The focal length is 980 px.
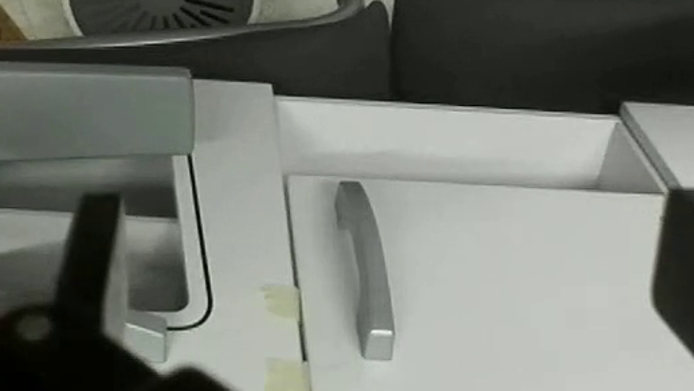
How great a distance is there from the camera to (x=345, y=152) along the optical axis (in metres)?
0.707

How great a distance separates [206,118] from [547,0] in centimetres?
26.5

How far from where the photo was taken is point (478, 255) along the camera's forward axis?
23.10 inches

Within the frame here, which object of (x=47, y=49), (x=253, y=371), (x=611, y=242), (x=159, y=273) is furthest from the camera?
(x=47, y=49)

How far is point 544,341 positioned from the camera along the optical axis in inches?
20.63

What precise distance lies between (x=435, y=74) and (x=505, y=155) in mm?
88

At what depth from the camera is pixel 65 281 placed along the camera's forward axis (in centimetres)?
12.5

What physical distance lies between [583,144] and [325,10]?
60.0 centimetres

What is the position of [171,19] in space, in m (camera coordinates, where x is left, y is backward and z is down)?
(0.222, -1.216, -0.222)

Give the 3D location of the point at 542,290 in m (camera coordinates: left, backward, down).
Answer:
(-0.106, -0.565, 0.052)

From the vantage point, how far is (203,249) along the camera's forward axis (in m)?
0.548

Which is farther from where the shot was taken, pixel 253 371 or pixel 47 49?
pixel 47 49

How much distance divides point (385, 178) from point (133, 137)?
9.45 inches

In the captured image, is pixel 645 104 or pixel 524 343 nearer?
pixel 524 343

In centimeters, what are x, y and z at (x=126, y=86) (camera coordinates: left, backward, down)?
(11.8, -51.4, -5.8)

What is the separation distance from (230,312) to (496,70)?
1.089 feet

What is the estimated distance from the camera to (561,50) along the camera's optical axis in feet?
2.413

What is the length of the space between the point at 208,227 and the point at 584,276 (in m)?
0.215

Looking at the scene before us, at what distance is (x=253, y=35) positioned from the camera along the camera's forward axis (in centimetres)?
72.5

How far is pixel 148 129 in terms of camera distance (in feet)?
1.739

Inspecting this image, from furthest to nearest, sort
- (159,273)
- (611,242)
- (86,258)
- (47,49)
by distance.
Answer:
1. (47,49)
2. (611,242)
3. (159,273)
4. (86,258)

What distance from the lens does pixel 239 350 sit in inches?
18.92

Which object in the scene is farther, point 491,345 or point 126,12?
point 126,12
